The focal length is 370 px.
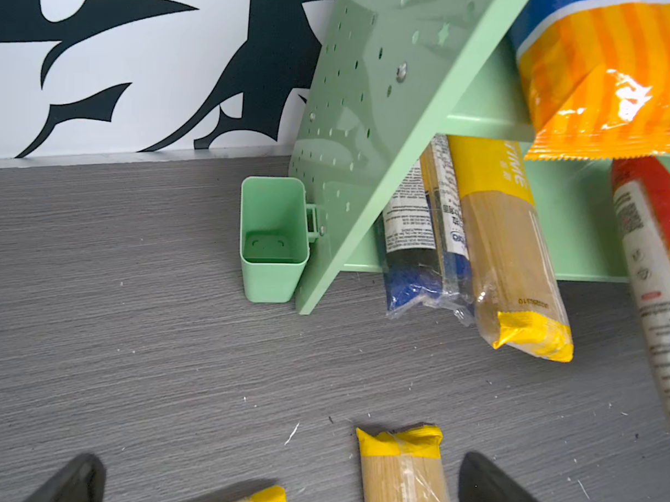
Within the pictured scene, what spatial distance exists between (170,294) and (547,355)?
13.93 inches

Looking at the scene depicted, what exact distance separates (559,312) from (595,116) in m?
0.168

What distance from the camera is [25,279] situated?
0.342 meters

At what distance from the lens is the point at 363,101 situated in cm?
25.7

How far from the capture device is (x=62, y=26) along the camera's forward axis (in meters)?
0.333

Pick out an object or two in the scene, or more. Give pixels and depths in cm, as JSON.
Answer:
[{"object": "desk", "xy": [21, 322], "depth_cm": 32.3}]

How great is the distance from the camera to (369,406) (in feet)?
1.295

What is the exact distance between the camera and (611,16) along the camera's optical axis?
190 millimetres

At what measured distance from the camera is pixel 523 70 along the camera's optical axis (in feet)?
0.683

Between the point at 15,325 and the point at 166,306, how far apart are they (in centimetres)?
14.9

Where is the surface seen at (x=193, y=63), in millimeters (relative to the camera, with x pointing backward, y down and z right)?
(-414, -203, -167)

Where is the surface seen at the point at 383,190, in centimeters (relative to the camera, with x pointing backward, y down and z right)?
(-23.1, -3.4, 2.7)

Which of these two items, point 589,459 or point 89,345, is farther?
point 589,459

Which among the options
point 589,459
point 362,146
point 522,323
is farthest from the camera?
point 589,459

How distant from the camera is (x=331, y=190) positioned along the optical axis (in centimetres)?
31.6

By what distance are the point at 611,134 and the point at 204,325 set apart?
0.348 meters

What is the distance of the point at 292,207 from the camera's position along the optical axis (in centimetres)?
39.4

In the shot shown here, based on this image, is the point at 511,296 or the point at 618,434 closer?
the point at 511,296
